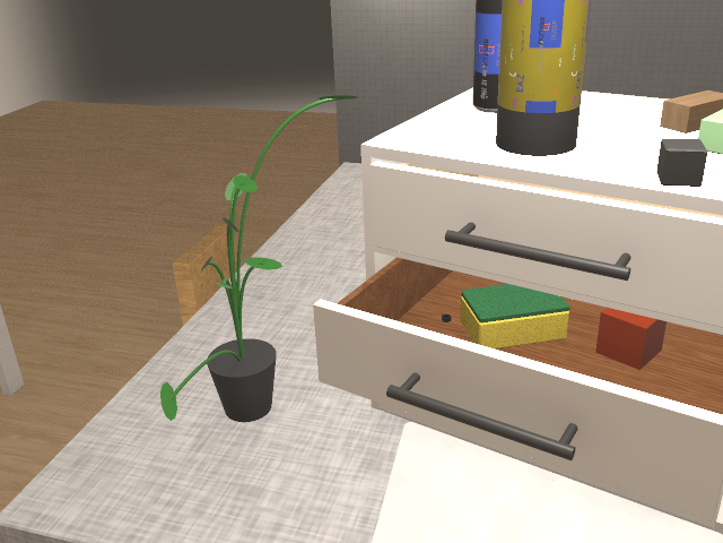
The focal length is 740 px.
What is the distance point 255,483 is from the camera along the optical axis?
2.530 ft

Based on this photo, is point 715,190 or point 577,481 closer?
point 715,190

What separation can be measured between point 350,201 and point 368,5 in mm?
414

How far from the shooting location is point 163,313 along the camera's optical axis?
9.444ft

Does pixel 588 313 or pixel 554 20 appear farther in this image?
pixel 588 313

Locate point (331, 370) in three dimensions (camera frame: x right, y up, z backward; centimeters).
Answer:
(-2.9, -9.6, -71.2)

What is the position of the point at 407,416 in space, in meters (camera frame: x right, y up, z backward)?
(0.052, -0.165, -0.835)

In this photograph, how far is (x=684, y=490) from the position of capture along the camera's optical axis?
55.2 centimetres

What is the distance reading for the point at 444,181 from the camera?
683mm

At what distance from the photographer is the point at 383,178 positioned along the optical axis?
0.719 m

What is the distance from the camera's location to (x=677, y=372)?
0.716m

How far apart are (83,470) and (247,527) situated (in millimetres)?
212

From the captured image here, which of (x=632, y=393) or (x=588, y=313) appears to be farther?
(x=588, y=313)

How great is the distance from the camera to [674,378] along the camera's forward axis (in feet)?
2.324

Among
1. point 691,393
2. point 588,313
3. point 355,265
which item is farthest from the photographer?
point 355,265

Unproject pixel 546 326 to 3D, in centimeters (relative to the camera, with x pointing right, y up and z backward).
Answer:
(19.2, -5.7, -76.3)

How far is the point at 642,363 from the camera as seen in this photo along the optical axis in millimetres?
722

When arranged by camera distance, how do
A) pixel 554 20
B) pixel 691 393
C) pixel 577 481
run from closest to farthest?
pixel 554 20 → pixel 691 393 → pixel 577 481

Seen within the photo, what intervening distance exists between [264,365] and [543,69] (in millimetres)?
436

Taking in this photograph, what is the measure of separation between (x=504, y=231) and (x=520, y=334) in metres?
0.141

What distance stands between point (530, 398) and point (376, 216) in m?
0.248

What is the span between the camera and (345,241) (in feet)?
4.280

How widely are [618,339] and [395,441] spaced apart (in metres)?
0.265
